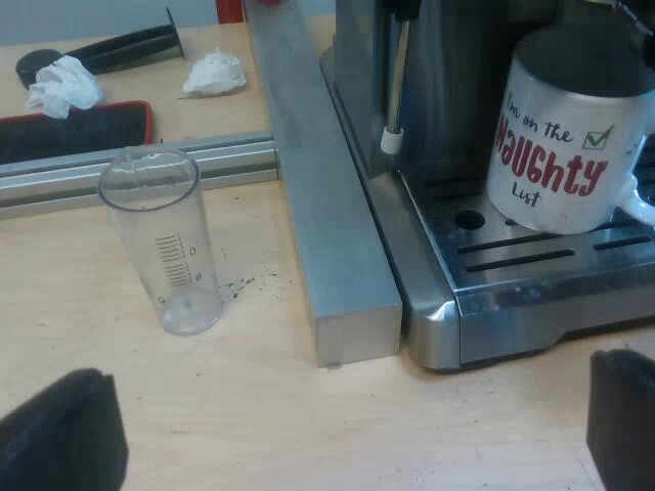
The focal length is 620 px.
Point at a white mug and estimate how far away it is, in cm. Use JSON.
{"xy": [576, 120], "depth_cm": 31.3}
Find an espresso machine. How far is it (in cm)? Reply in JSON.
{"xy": [492, 288], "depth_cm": 34.4}
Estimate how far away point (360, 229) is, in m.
0.39
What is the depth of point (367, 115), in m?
0.40
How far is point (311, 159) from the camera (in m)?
0.43
